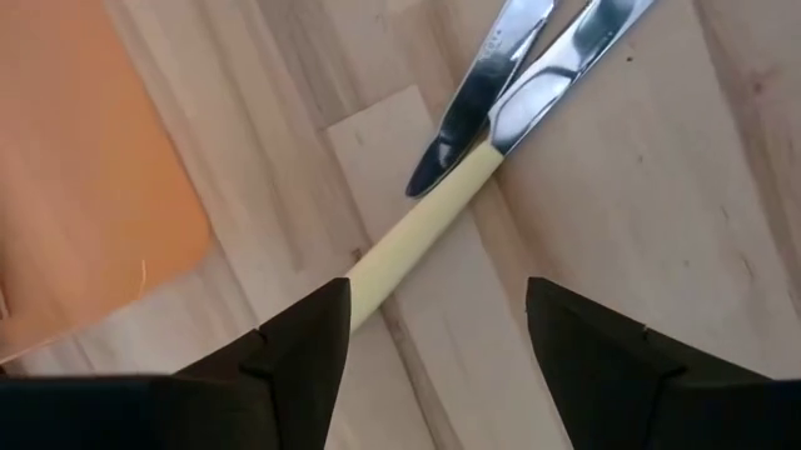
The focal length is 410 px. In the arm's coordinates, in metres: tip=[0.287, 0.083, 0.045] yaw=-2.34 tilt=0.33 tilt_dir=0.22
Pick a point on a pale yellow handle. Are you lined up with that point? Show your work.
Pale yellow handle: at (377, 275)
Spot straight below the gripper: (468, 253)
Offset right in the image ≈ -0.036 m
Offset up in the image ≈ -0.009 m
Image right, in the arm's axes = (cos(yaw), sin(yaw)) = (cos(-2.34), sin(-2.34)) = (-0.696, -0.718)
Image up, in the arm's axes = (-sin(yaw), cos(yaw)) = (0.718, -0.696)
Move = offset right × image right + offset up × image up = -0.036 × (-0.696, -0.718) + (-0.009) × (0.718, -0.696) = (0.019, 0.032) m
Target = tip + move = (0.287, 0.083) + (0.019, 0.032) = (0.306, 0.115) m
Length of the move = √(0.019² + 0.032²) = 0.037 m
Lined up (within 0.02 m)? 0.037 ≥ 0.02, so no
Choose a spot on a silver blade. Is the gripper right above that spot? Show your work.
Silver blade: at (521, 38)
Spot straight below the gripper: (468, 253)
Offset right in the image ≈ 0.018 m
Offset up in the image ≈ 0.080 m
Image right, in the arm's axes = (cos(yaw), sin(yaw)) = (cos(-2.34), sin(-2.34)) = (-0.696, -0.718)
Image up, in the arm's axes = (-sin(yaw), cos(yaw)) = (0.718, -0.696)
Move = offset right × image right + offset up × image up = 0.018 × (-0.696, -0.718) + 0.080 × (0.718, -0.696) = (0.045, -0.069) m
Target = tip + move = (0.287, 0.083) + (0.045, -0.069) = (0.332, 0.014) m
Length of the move = √(0.045² + (-0.069)²) = 0.082 m
Lined up (within 0.02 m)? 0.082 ≥ 0.02, so no
